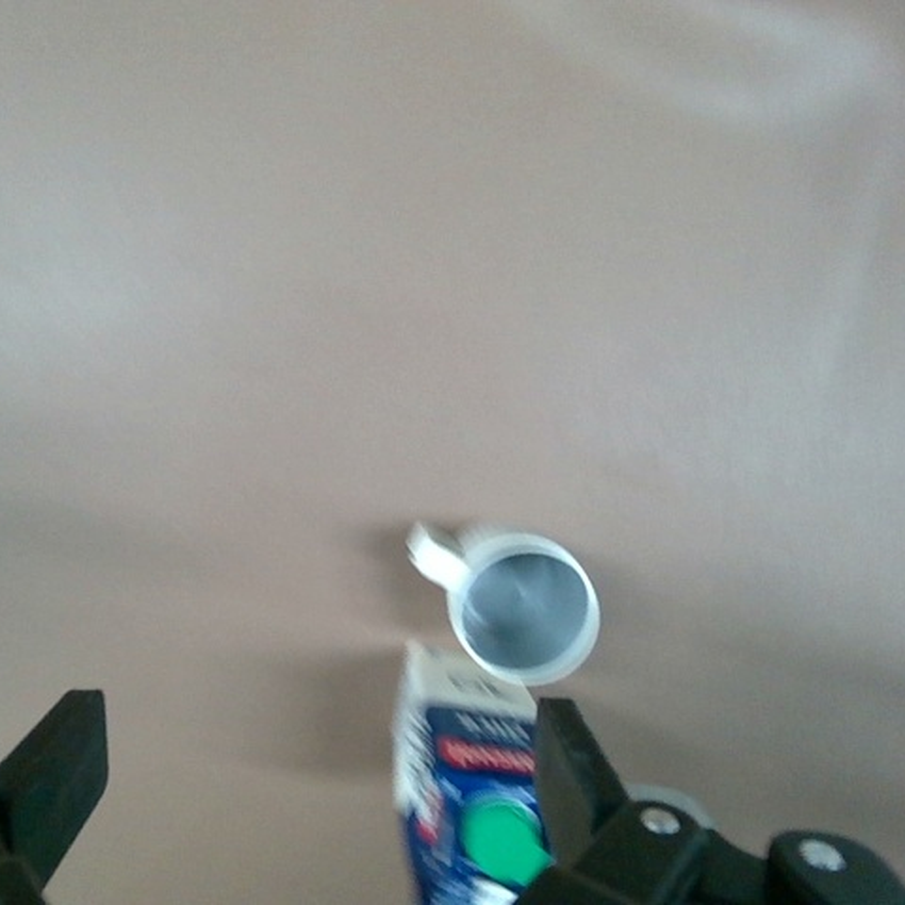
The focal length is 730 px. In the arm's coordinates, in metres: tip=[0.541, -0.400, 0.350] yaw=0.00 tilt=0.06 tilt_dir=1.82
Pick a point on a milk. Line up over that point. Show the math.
Milk: at (483, 804)
Going straight down, the gripper lands at: (362, 533)
Error right in the picture: about 0.063 m
Error up in the picture: about -0.115 m
Picture right, in the arm's axes = (cos(yaw), sin(yaw)) = (cos(0.00), sin(0.00)) = (1.000, 0.000)
Picture up, in the arm's axes = (-sin(yaw), cos(yaw)) = (0.000, 1.000)
Move = error right * picture right + error up * picture up = 0.063 * (1.000, 0.000) + (-0.115) * (0.000, 1.000) = (0.063, -0.115) m
Target = tip + move = (0.541, -0.400) + (0.063, -0.115) = (0.604, -0.515) m
Length of the move = sqrt(0.063^2 + (-0.115)^2) = 0.131 m
Lined up to begin with (within 0.02 m)? 0.131 >= 0.02, so no
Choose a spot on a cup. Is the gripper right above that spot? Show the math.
Cup: at (526, 609)
Going straight down, the gripper lands at: (362, 533)
Error right in the picture: about 0.115 m
Error up in the picture: about -0.055 m
Picture right, in the arm's axes = (cos(yaw), sin(yaw)) = (cos(0.00), sin(0.00)) = (1.000, 0.000)
Picture up, in the arm's axes = (-sin(yaw), cos(yaw)) = (0.000, 1.000)
Move = error right * picture right + error up * picture up = 0.115 * (1.000, 0.000) + (-0.055) * (0.000, 1.000) = (0.115, -0.055) m
Target = tip + move = (0.541, -0.400) + (0.115, -0.055) = (0.656, -0.455) m
Length of the move = sqrt(0.115^2 + (-0.055)^2) = 0.127 m
Lined up (within 0.02 m)? 0.127 >= 0.02, so no
